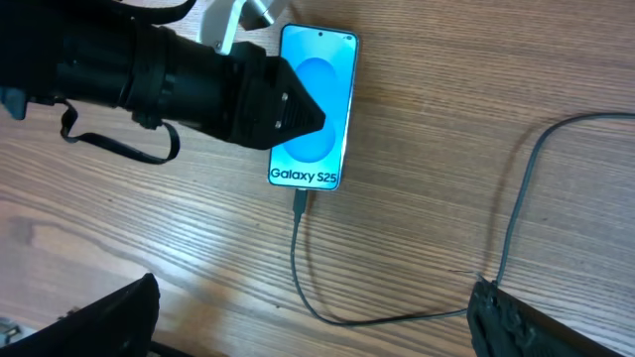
From the gripper's perspective, how far above or below its aim is the phone?
5.6 centimeters up.
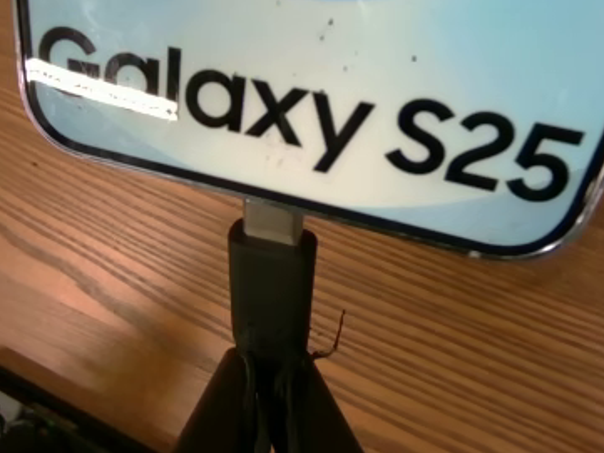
From the gripper's perspective, how far above or below its aim is the phone?
5.9 centimeters up.
